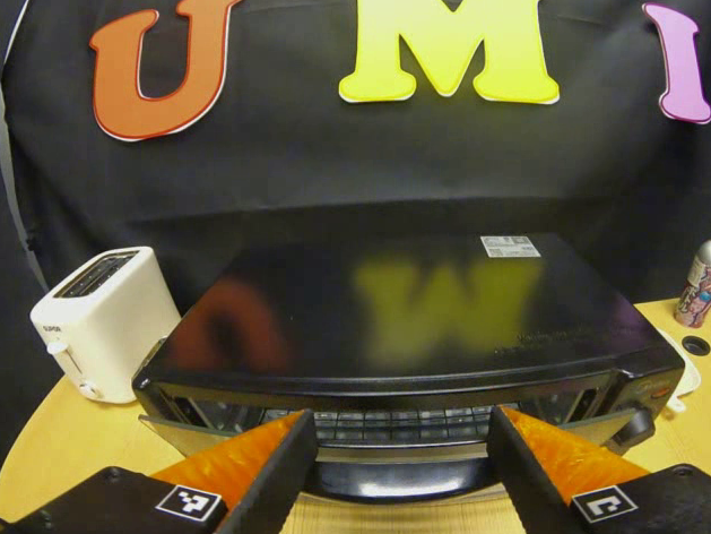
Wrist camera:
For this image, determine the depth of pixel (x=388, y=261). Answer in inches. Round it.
approx. 11 in

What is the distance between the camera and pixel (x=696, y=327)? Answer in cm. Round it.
approx. 36 cm

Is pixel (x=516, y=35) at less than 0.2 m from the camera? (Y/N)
N

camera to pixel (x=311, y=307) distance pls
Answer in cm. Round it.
approx. 23 cm

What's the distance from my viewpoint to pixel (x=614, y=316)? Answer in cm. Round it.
approx. 17 cm

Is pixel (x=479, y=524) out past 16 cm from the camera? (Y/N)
Y

